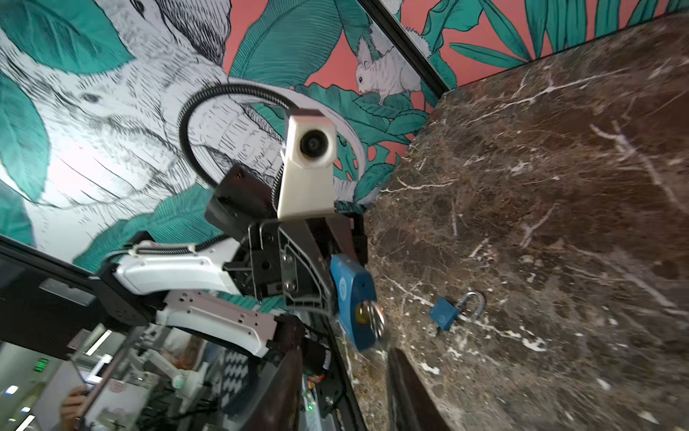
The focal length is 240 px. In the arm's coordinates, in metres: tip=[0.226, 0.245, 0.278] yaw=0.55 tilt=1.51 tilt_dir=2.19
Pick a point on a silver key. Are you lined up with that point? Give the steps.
Silver key: at (374, 317)
Where the gripper would land, going straight down: below the picture
Gap right in the picture ≈ 0.008 m
Gap up in the picture ≈ 0.022 m
Picture right, in the arm's axes = (cos(yaw), sin(yaw)) = (cos(0.55), sin(0.55)) = (0.853, 0.523)
Picture up, in the arm's axes = (-sin(yaw), cos(yaw)) = (-0.523, 0.853)
Move = gap right * picture right + gap up * picture up = 0.008 * (0.853, 0.523) + 0.022 * (-0.523, 0.853) = (-0.005, 0.023) m
Target = tip + move = (0.226, 0.245) + (-0.005, 0.023) = (0.221, 0.268) m
Length of the move = sqrt((-0.005)^2 + 0.023^2) = 0.024 m
Lined up (within 0.02 m)? 0.024 >= 0.02, so no
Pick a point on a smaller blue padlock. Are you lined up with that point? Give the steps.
Smaller blue padlock: at (443, 317)
Where the gripper would land, going straight down: below the picture
Gap right in the picture ≈ -0.048 m
Gap up in the picture ≈ 0.178 m
Picture right, in the arm's axes = (cos(yaw), sin(yaw)) = (cos(0.55), sin(0.55)) = (0.853, 0.523)
Picture up, in the arm's axes = (-sin(yaw), cos(yaw)) = (-0.523, 0.853)
Move = gap right * picture right + gap up * picture up = -0.048 * (0.853, 0.523) + 0.178 * (-0.523, 0.853) = (-0.134, 0.127) m
Target = tip + move = (0.226, 0.245) + (-0.134, 0.127) = (0.092, 0.372) m
Length of the move = sqrt((-0.134)^2 + 0.127^2) = 0.185 m
Lined up (within 0.02 m)? 0.185 >= 0.02, so no
